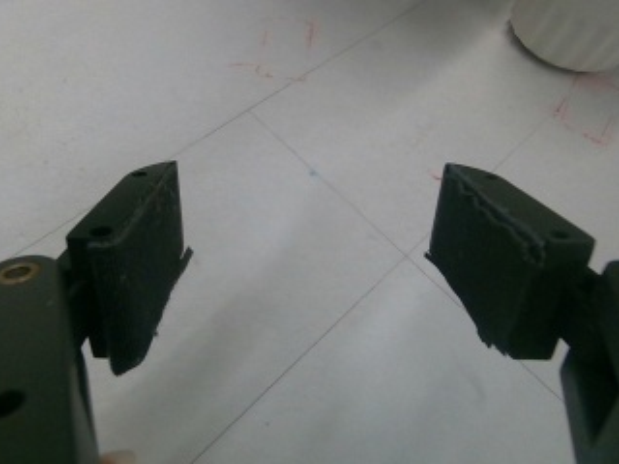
more distant of the spot at pixel column 277, row 33 / the spot at pixel column 449, row 399: the spot at pixel column 277, row 33
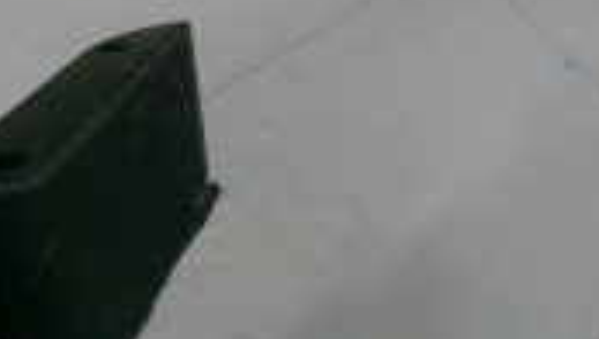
more distant of the spot at pixel column 351, row 91 / the spot at pixel column 147, row 63: the spot at pixel column 351, row 91
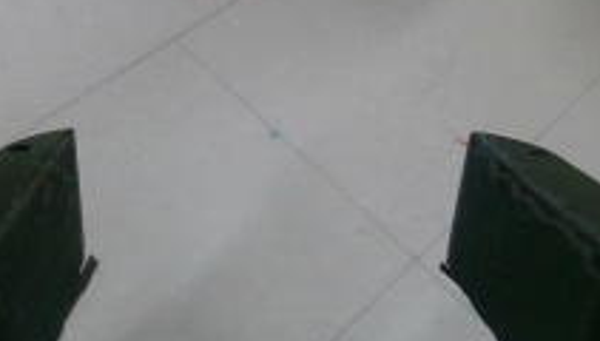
more distant of the spot at pixel column 228, row 282 / the spot at pixel column 541, row 140: the spot at pixel column 541, row 140
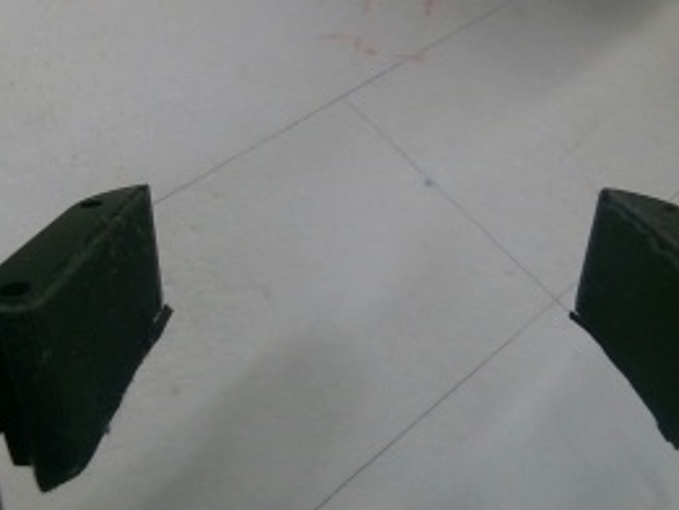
more distant of the spot at pixel column 659, row 141 / the spot at pixel column 53, row 495: the spot at pixel column 659, row 141
